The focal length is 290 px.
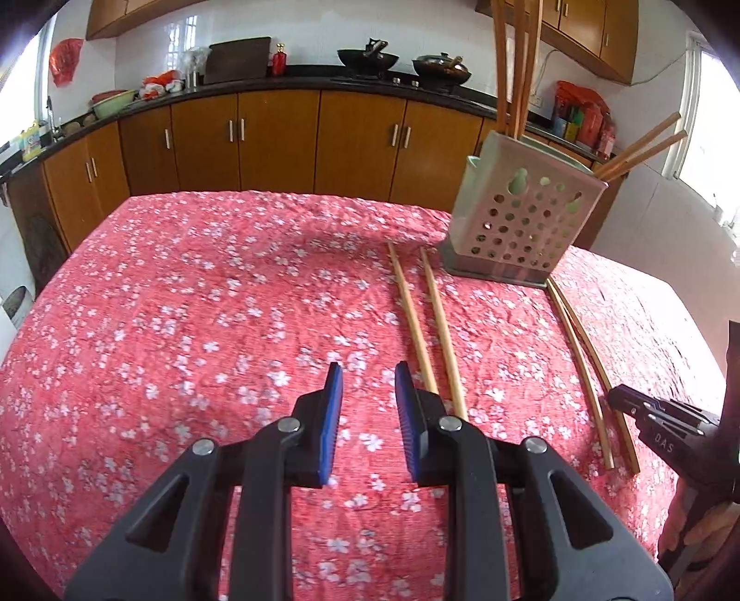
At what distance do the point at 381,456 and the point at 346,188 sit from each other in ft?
4.547

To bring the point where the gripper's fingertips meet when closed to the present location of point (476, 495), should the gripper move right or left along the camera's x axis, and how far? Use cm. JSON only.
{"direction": "right", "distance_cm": 2.4}

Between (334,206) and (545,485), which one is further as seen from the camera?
(334,206)

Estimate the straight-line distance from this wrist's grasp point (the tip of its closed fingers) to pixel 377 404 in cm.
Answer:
5.0

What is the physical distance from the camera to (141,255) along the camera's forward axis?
233 mm

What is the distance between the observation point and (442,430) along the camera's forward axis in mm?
75

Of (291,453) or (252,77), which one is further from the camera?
(252,77)

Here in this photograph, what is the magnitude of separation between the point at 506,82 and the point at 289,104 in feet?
4.027

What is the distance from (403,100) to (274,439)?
1363 mm

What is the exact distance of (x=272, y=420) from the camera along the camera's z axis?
15.2 cm

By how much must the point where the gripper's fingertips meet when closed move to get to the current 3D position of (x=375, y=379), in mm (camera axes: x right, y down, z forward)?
(5, 17, 53)

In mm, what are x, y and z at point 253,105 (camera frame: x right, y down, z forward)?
(-525, -894, 985)

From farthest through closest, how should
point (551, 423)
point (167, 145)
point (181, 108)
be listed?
point (167, 145) → point (181, 108) → point (551, 423)

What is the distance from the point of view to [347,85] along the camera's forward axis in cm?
97.6

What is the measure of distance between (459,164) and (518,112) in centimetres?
130.2

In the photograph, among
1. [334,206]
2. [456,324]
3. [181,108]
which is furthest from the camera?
[181,108]

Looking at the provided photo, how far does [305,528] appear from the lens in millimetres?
110

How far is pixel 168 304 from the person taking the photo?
7.75 inches

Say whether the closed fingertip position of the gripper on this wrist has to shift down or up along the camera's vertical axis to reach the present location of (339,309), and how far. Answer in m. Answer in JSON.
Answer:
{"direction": "up", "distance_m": 0.029}

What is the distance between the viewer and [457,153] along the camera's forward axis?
4.037 ft

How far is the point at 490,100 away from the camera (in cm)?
143.3

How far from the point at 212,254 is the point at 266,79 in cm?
140.9

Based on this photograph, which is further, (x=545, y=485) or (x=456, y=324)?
(x=456, y=324)

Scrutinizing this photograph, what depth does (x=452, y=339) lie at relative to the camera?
21.7cm

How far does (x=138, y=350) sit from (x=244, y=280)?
11.2cm

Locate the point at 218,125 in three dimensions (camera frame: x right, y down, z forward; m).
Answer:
(-0.715, -0.840, 1.026)

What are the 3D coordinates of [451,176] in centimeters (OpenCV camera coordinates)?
(42.6, -64.8, 132.3)
